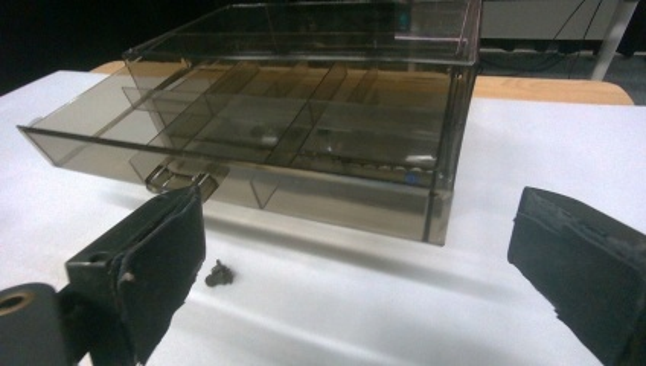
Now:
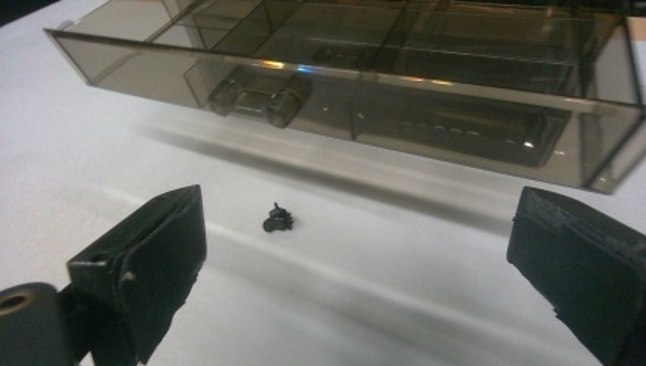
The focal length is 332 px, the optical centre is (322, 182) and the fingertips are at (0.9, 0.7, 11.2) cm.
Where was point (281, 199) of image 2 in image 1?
[223, 256]
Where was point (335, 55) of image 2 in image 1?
[267, 131]
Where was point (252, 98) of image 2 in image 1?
[180, 179]
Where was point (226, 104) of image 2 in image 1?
[159, 185]
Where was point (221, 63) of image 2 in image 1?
[156, 153]
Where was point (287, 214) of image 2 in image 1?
[227, 269]
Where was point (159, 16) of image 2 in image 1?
[120, 103]
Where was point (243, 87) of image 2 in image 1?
[173, 171]
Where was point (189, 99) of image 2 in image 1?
[136, 178]
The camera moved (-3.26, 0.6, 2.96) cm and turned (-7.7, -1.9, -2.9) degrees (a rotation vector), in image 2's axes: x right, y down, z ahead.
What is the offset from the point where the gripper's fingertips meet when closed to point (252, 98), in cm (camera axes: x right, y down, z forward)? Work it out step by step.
Match in image 1: (180, 179)
Lens distortion: small
With the camera's turn undone = (180, 179) rotated by (7.7, 1.9, 2.9) degrees = (193, 127)
Parallax in x = 193 - 252 = -59 px
Pixels from centre = 193 - 322 = -129 px
Depth = (focal length × move right - pixels from centre × move ahead) / parallax = (332 × (-3.26) - (-129) × 2.96) / (-59) = (-1082.32 - (-381.84)) / (-59) = -700.48 / (-59) = 11.9 cm
Right of the camera = (x - centre x) × depth / focal length = (252 - 322) × 11.9 / 332 = -2.5 cm
Down from the camera = (y - centre y) × depth / focal length = (98 - 182) × 11.9 / 332 = -3.0 cm
Offset = (right, down, depth) - fingertips = (-2.5, -3.0, 11.9) - (0.9, 0.7, 11.2) = (-3.4, -3.7, 0.7) cm
If I closed now, would that point be between the fingertips? no
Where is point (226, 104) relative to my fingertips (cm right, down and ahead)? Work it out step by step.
Match in image 1: (159, 185)
Lens distortion: small
With the camera's turn undone = (159, 185) rotated by (7.7, 1.9, 2.9) degrees = (172, 133)
Parallax in x = 172 - 226 = -54 px
Pixels from centre = 172 - 322 = -150 px
Depth = (focal length × move right - pixels from centre × move ahead) / parallax = (332 × (-3.26) - (-150) × 2.96) / (-54) = (-1082.32 - (-444)) / (-54) = -638.32 / (-54) = 11.8 cm
Right of the camera = (x - centre x) × depth / focal length = (226 - 322) × 11.8 / 332 = -3.4 cm
Down from the camera = (y - centre y) × depth / focal length = (104 - 182) × 11.8 / 332 = -2.8 cm
Offset = (right, down, depth) - fingertips = (-3.4, -2.8, 11.8) - (0.9, 0.7, 11.2) = (-4.3, -3.5, 0.6) cm
If I closed now, would that point be between the fingertips? no
